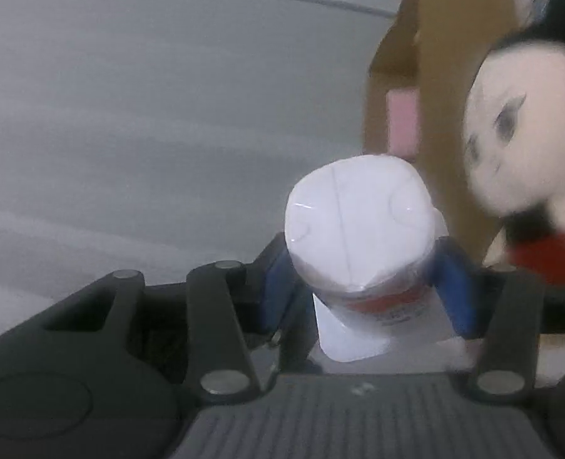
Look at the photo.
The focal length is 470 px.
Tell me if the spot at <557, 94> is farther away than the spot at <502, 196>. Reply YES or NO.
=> NO
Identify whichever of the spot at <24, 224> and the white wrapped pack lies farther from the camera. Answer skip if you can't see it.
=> The spot at <24, 224> is further away.
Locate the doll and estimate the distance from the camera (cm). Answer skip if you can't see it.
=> <550, 154>, 23.3 centimeters
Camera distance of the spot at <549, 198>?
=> It's about 24.4 centimeters away.
